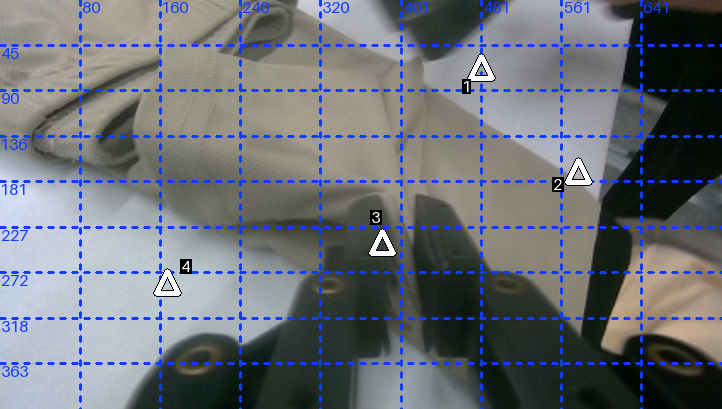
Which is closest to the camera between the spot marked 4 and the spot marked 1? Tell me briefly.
The nearer one is the spot marked 4.
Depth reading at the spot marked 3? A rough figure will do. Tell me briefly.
About 84 mm from the camera.
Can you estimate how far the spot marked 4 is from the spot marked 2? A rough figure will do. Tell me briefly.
My estimate is 185 mm.
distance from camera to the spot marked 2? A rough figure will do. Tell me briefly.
Maybe 179 mm.
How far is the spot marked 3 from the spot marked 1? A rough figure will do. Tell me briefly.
Just about 168 mm.
